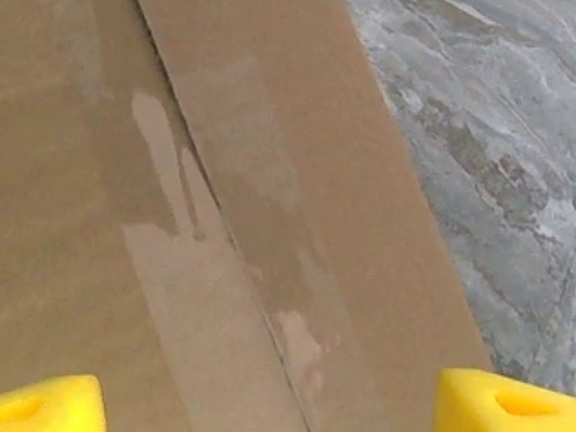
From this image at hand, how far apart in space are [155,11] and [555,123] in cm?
41.8

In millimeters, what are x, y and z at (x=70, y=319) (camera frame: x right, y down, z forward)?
(-42, 20, 137)

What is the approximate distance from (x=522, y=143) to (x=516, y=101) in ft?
0.097

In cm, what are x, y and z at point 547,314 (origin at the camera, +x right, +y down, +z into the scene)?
(16.7, 6.2, 47.6)

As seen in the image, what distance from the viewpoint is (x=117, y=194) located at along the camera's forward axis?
0.146 metres

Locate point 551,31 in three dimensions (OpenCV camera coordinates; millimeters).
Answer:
(196, -137, 530)

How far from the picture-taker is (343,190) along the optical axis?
0.599ft

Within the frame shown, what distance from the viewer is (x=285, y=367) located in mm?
164

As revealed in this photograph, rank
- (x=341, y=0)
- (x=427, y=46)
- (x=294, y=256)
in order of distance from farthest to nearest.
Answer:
1. (x=427, y=46)
2. (x=341, y=0)
3. (x=294, y=256)

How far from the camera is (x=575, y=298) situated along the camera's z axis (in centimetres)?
49.4

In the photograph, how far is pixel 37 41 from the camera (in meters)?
0.141

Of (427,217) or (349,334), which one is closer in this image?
(349,334)

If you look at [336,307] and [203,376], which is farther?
[336,307]

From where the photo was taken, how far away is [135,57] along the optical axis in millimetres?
153

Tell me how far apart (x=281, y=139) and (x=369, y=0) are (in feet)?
0.934

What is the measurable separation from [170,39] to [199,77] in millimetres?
11

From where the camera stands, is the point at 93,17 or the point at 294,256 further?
the point at 294,256

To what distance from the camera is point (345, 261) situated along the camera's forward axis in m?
0.179

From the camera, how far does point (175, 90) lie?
158 mm

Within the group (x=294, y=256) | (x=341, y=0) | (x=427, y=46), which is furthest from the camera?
(x=427, y=46)

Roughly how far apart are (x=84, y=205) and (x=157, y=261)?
0.063 feet

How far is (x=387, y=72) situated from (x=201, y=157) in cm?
29.0

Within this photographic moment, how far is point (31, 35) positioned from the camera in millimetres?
140
